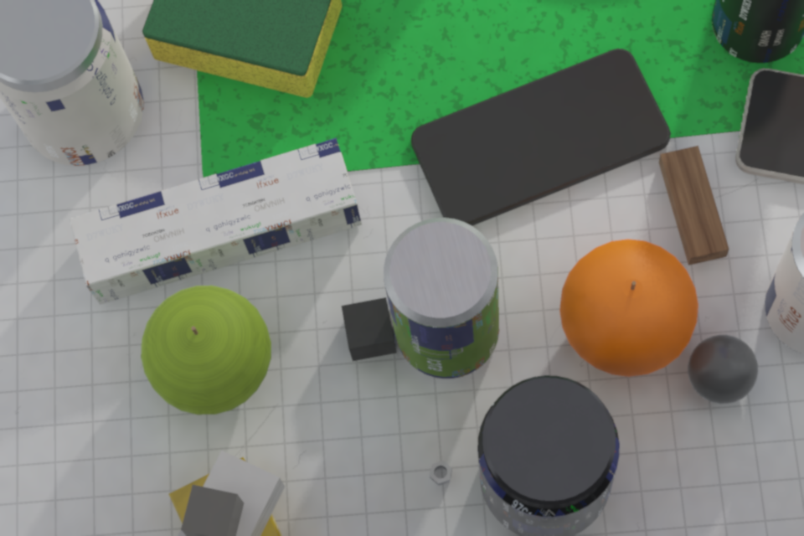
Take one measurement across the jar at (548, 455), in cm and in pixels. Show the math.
Physical span ≈ 8.0 cm
Edges: (478, 455), (618, 455)
Apparent span = 618 − 478 = 140 px
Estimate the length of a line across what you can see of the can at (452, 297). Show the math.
Physical span ≈ 6.3 cm
Edges: (387, 299), (497, 296)
Apparent span = √((497 − 387)² + (299 − 296)²) = 110 px
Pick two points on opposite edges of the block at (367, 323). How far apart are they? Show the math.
Physical span ≈ 3.6 cm
Edges: (363, 302), (374, 357)
Apparent span = √((374 − 363)² + (357 − 302)²) = 56 px
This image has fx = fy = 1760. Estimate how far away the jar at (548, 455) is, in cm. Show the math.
Distance = focal length × physical span ÷ apparent span = 1760 × 8.0 ÷ 140 = 100.6 cm
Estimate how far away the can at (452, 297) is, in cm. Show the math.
Distance = focal length × physical span ÷ apparent span = 1760 × 6.3 ÷ 110 = 100.8 cm
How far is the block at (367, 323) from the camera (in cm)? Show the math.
Distance = focal length × physical span ÷ apparent span = 1760 × 3.6 ÷ 56 = 113.1 cm
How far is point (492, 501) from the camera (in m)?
1.03
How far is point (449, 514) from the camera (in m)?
1.08
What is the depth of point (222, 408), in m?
1.07
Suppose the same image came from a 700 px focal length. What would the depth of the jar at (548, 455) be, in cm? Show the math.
Distance = focal length × physical span ÷ apparent span = 700 × 8.0 ÷ 140 = 40.0 cm
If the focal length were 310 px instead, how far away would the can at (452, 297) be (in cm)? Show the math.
Distance = focal length × physical span ÷ apparent span = 310 × 6.3 ÷ 110 = 17.8 cm
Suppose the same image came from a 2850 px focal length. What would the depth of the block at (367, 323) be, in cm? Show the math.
Distance = focal length × physical span ÷ apparent span = 2850 × 3.6 ÷ 56 = 183.2 cm
